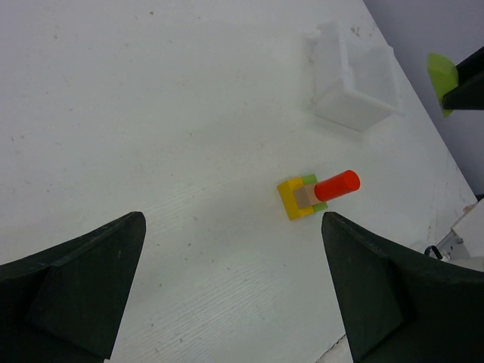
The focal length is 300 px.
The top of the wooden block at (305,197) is 0.047 m above the table.
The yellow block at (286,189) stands 0.024 m high.
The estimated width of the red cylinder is 0.022 m.
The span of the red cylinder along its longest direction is 0.053 m.
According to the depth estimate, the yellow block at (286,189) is 0.380 m from the camera.
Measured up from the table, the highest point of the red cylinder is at 0.098 m.
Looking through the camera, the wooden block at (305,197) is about 0.356 m away.
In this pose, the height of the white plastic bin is 0.077 m.
